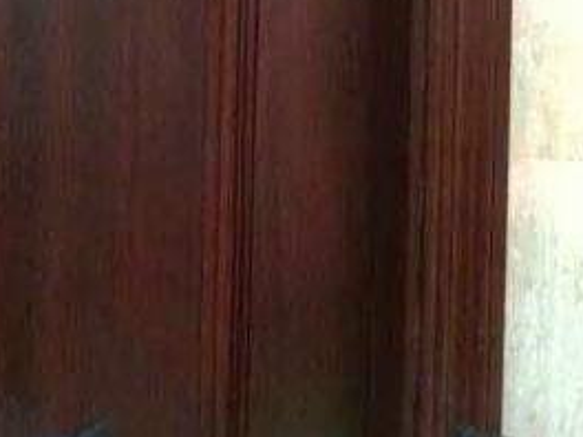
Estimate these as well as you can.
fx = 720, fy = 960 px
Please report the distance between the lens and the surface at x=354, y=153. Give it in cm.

About 68.8 centimeters from the camera.

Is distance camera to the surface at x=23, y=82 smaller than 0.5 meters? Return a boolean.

False

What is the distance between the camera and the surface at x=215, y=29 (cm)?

About 66.8 centimeters.

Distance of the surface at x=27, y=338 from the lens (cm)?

Close to 65.1 centimeters.

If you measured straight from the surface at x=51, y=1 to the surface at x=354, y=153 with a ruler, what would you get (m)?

They're about 0.303 meters apart.

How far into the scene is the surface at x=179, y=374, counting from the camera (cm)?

Its depth is about 67.2 centimeters.

